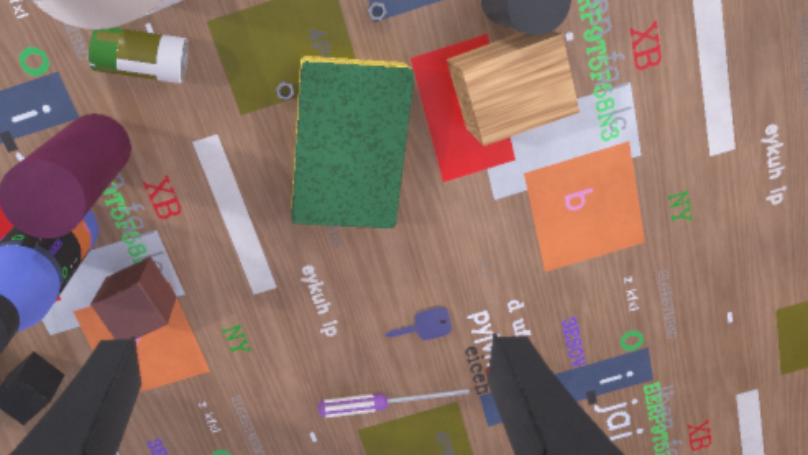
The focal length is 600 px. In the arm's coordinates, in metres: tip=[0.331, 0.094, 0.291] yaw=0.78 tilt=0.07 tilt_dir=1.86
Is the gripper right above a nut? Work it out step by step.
Nut: pixel (288, 94)
Where the gripper would land: (299, 113)
Offset right in the picture ≈ -0.007 m
Offset up in the picture ≈ 0.006 m
Picture right, in the arm's axes = (cos(yaw), sin(yaw)) = (cos(0.78), sin(0.78)) = (0.711, 0.703)
Picture up, in the arm's axes = (-sin(yaw), cos(yaw)) = (-0.703, 0.711)
Move = offset right × picture right + offset up × picture up = -0.007 × (0.711, 0.703) + 0.006 × (-0.703, 0.711) = (-0.009, -0.001) m
New position = tip + move = (0.331, 0.094) + (-0.009, -0.001) = (0.322, 0.093) m
Distance to move = √((-0.009)² + (-0.001)²) = 0.009 m
Lined up (within 0.02 m)? 0.009 < 0.02, so yes
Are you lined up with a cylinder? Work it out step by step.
Cylinder: pixel (64, 176)
Where the gripper would land: (299, 113)
Offset right in the picture ≈ -0.112 m
Offset up in the picture ≈ -0.014 m
Picture right, in the arm's axes = (cos(yaw), sin(yaw)) = (cos(0.78), sin(0.78)) = (0.711, 0.703)
Picture up, in the arm's axes = (-sin(yaw), cos(yaw)) = (-0.703, 0.711)
Move = offset right × picture right + offset up × picture up = -0.112 × (0.711, 0.703) + (-0.014) × (-0.703, 0.711) = (-0.070, -0.089) m
New position = tip + move = (0.331, 0.094) + (-0.070, -0.089) = (0.261, 0.005) m
Distance to move = √((-0.070)² + (-0.089)²) = 0.113 m
Lined up (within 0.02 m)? 0.113 ≥ 0.02, so no
